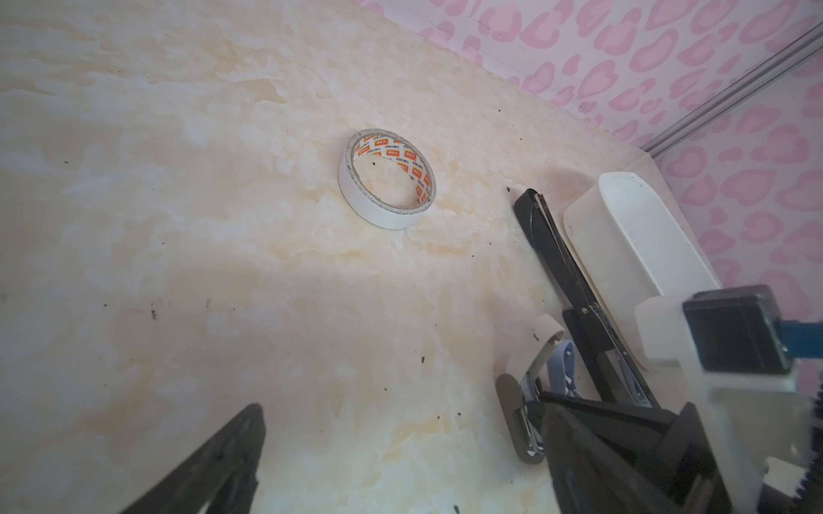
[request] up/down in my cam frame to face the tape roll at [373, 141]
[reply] up
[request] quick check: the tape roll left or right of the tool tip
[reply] left
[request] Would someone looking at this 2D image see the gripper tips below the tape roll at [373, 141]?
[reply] yes
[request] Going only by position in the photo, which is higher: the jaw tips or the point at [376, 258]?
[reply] the point at [376, 258]
